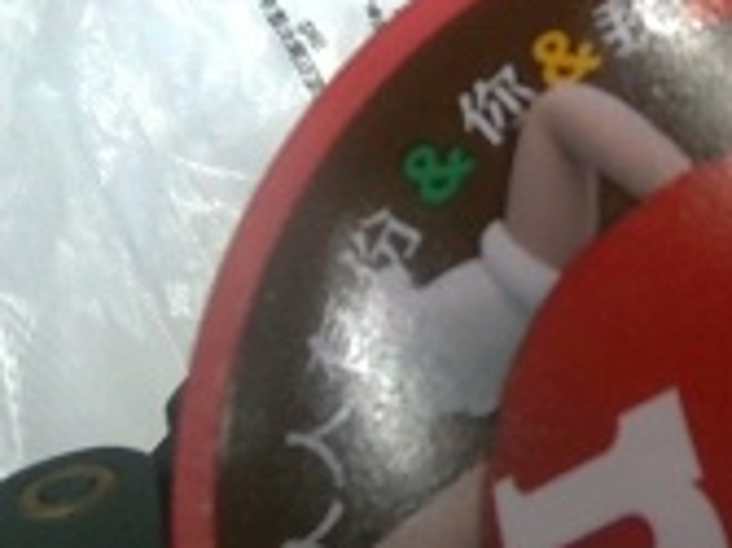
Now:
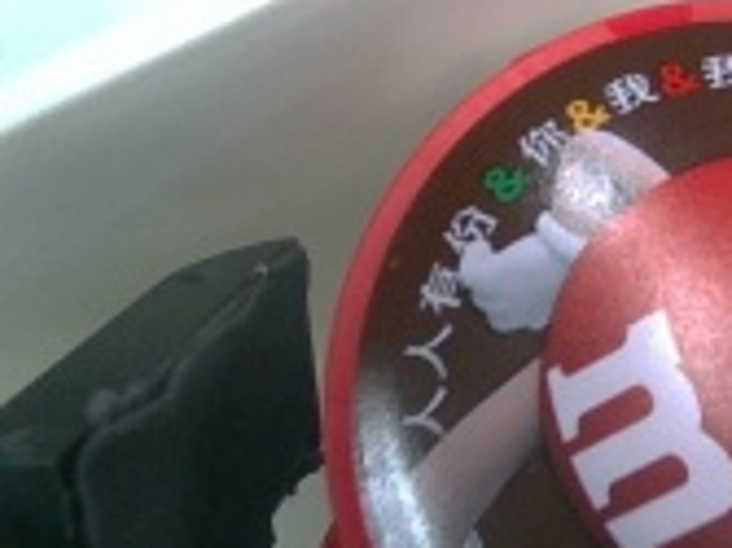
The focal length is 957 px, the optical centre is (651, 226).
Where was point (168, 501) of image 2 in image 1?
on the gripper
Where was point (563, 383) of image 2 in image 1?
moved
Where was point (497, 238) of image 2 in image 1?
moved
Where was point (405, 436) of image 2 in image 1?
moved
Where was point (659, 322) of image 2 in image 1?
moved
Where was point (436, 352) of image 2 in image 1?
moved
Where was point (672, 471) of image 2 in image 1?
moved
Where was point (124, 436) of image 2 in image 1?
on the gripper
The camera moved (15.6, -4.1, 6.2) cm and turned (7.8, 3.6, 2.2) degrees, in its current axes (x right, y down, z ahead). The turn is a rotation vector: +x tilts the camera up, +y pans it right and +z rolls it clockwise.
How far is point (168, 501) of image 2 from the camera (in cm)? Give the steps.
Match in image 1: it moves with the camera, so can't triangulate
Depth ≈ 6.3 cm
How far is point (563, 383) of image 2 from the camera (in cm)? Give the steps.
Match in image 1: it moved, so can't triangulate
Depth ≈ 6.6 cm
